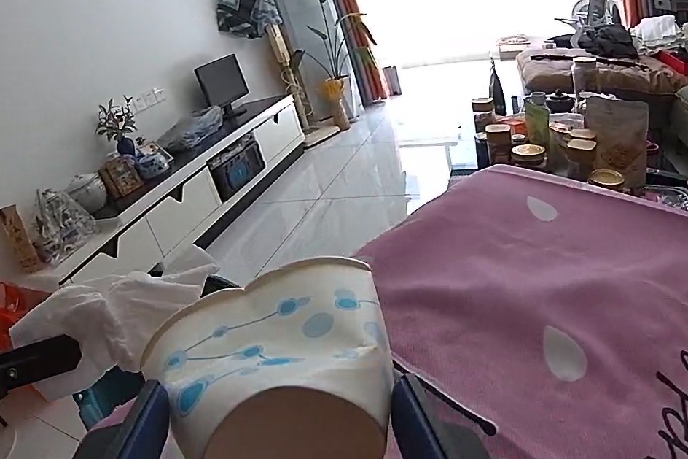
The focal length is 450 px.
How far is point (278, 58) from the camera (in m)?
2.927
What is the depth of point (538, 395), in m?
0.192
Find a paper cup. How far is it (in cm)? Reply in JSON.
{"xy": [275, 372], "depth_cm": 10.5}
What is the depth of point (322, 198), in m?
2.279
